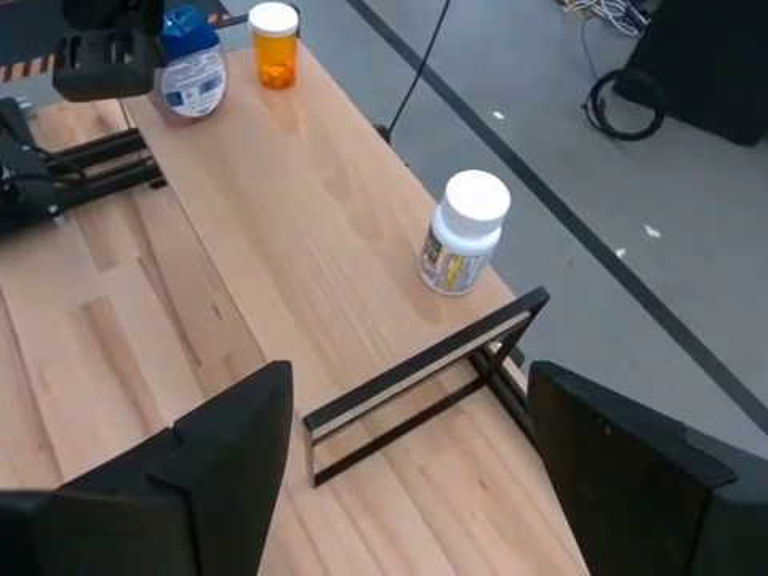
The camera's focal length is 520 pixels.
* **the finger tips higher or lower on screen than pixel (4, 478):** higher
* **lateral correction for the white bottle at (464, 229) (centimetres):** right 5.4
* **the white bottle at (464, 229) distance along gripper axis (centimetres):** 24.5
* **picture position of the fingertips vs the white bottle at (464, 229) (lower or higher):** lower
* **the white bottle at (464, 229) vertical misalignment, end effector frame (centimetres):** down 2.8
